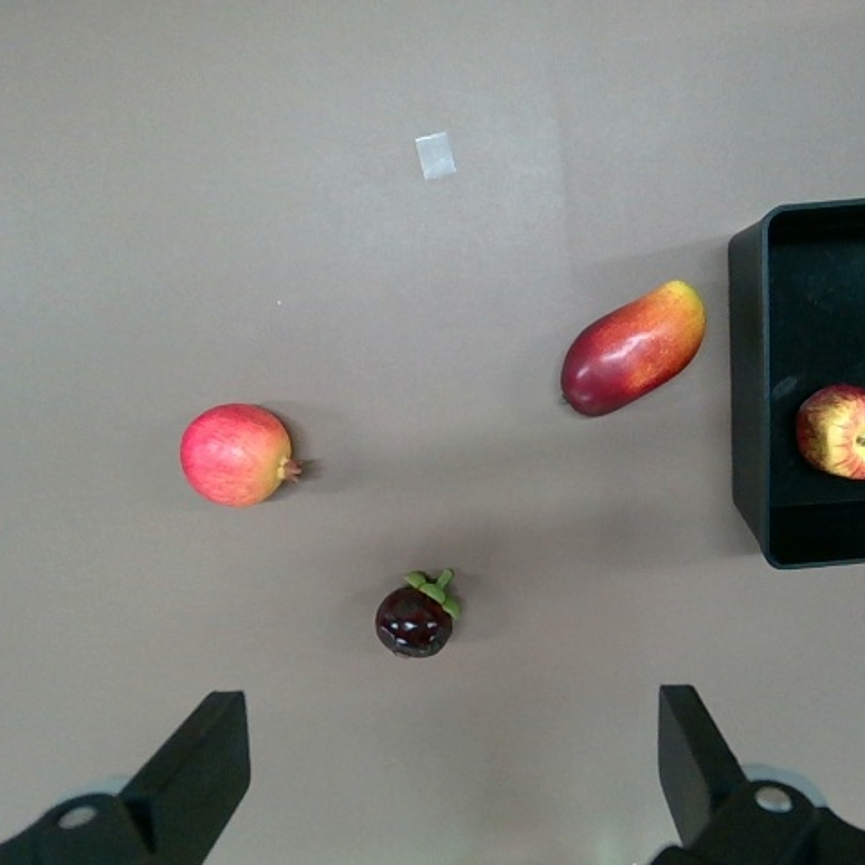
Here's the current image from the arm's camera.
Answer right or left: which side of the apple is the gripper on in the image?
left
In camera terms, the target is the box @ column 748, row 399: what left/right, up/down and forward/back move should the apple @ column 855, row 433 make to get there? In cm, please. Positive means right and up and forward.
[-7.3, 2.5, 0.9]
